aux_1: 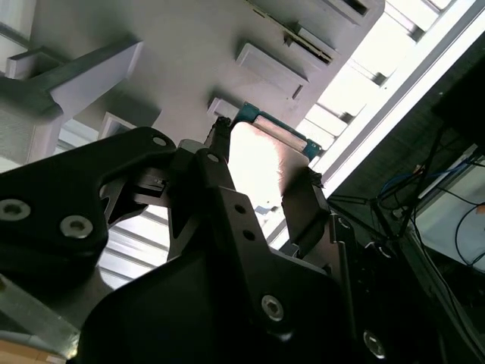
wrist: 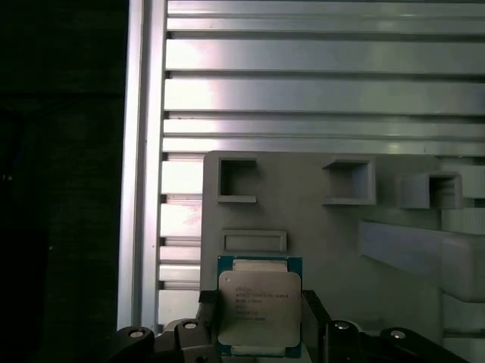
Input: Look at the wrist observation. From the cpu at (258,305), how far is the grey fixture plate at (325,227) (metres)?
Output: 0.139
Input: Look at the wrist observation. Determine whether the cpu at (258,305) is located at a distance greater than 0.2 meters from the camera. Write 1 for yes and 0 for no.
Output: 0
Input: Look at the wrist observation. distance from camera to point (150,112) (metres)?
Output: 0.287
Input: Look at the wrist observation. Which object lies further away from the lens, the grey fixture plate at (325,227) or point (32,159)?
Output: point (32,159)
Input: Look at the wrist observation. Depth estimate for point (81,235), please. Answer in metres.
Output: 1.112
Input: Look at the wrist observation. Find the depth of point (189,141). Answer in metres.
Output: 0.286
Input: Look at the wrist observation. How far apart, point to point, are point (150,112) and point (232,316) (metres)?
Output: 0.208
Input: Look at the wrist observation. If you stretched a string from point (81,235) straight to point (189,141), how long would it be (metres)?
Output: 1.017
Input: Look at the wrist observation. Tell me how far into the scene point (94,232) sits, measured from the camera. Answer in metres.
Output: 1.112
